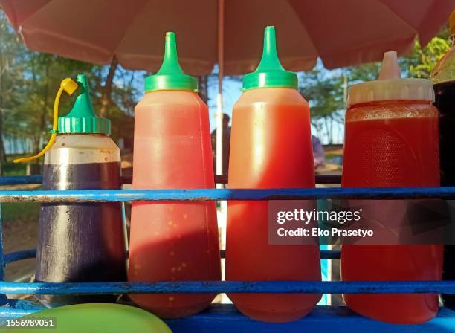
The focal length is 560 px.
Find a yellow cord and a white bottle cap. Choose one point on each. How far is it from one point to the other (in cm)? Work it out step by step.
Yellow cord: at (69, 91), depth ~ 46.8 cm
White bottle cap: at (391, 85), depth ~ 43.3 cm
Difference across the image ~ 25.8 cm
Depth difference = 46.8 - 43.3 = 3.5 cm
Total distance = sqrt(difference across the image**2 + depth difference**2) = sqrt(25.8**2 + 3.5**2) = 26.0 cm
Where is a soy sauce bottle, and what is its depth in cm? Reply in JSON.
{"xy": [79, 224], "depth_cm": 45.2}
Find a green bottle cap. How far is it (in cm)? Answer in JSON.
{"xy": [270, 68], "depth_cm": 45.1}
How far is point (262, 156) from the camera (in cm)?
44.1
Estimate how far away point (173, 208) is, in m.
0.44
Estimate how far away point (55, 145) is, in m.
0.47
